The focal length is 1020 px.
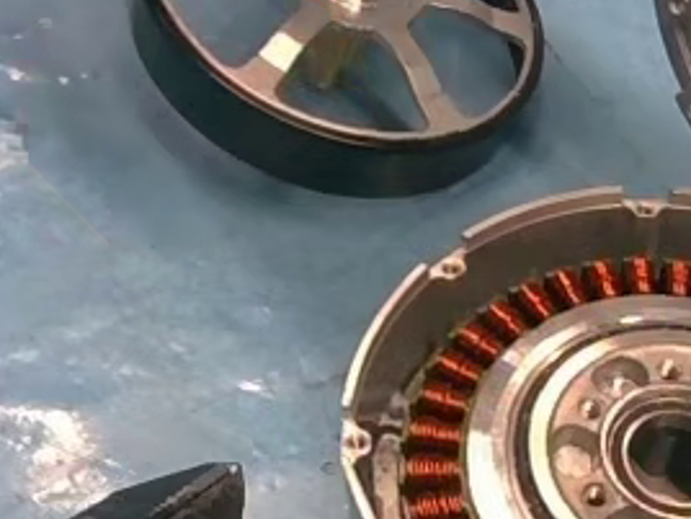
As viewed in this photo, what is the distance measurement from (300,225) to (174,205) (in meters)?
0.03

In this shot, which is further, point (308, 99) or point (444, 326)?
point (308, 99)

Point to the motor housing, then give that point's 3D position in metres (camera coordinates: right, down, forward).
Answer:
[669,512], at (0.046, 0.035, 0.136)

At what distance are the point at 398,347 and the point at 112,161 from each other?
9.3 centimetres

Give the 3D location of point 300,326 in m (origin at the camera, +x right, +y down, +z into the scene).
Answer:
(-0.008, 0.013, 0.192)

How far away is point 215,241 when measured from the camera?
0.20 meters

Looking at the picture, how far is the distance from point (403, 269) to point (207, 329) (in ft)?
0.13

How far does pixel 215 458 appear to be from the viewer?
0.17 meters

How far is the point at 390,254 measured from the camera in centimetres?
20.4

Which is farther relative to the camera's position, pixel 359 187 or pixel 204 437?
pixel 359 187

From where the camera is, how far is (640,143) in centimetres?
22.4

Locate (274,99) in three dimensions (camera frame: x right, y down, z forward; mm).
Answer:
(-13, -31, 204)

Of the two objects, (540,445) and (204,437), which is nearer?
(540,445)

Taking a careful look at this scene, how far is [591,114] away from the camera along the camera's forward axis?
0.23m

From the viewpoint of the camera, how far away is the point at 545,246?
0.17m

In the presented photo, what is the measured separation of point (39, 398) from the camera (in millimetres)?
181

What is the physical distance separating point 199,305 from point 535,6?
0.11 meters

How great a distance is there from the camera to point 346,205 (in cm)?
21.3
